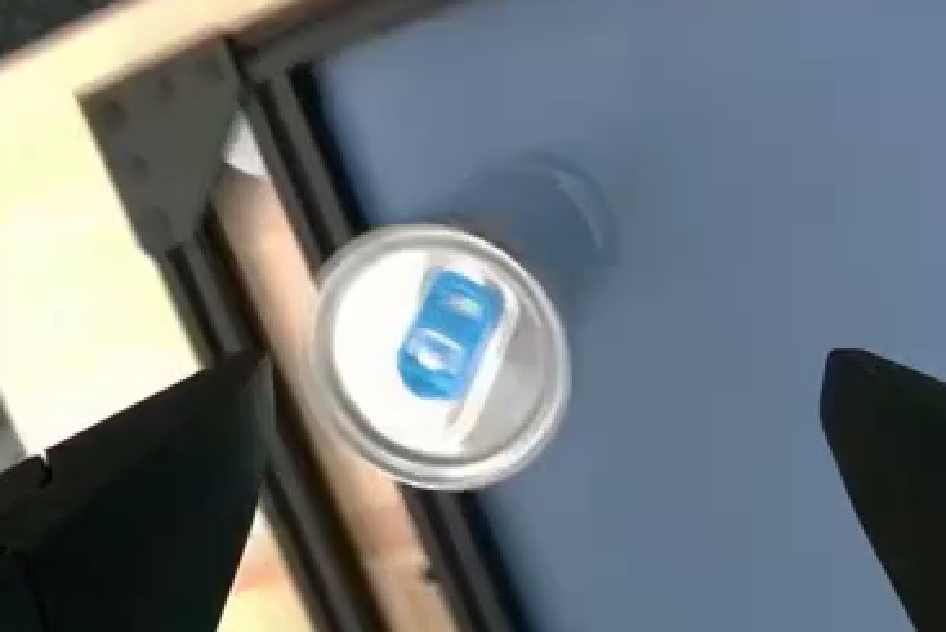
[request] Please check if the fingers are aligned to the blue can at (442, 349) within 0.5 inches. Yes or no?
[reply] No.
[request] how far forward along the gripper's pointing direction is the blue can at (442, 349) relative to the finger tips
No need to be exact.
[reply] 0.05 meters.
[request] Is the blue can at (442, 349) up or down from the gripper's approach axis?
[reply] Down.
